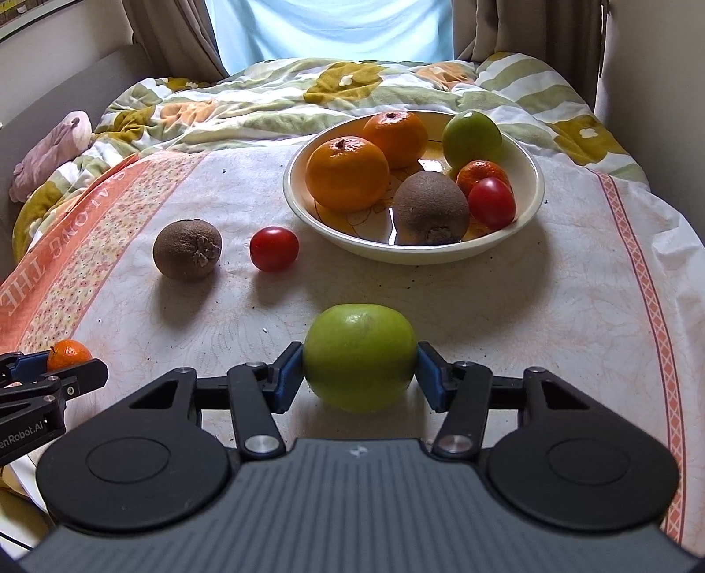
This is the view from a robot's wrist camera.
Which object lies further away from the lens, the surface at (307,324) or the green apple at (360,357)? surface at (307,324)
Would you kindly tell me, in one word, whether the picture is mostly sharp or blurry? Sharp
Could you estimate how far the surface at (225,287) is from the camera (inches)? 8.8
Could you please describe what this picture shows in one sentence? A gripper holds a round green fruit above a cloth-covered surface, with more fruit lying on the cloth and in a bowl, and a second gripper holding a small orange item at the left edge.
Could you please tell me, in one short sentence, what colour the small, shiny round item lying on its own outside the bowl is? It is red.
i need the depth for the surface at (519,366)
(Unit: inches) 6.3
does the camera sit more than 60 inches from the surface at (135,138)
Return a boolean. false
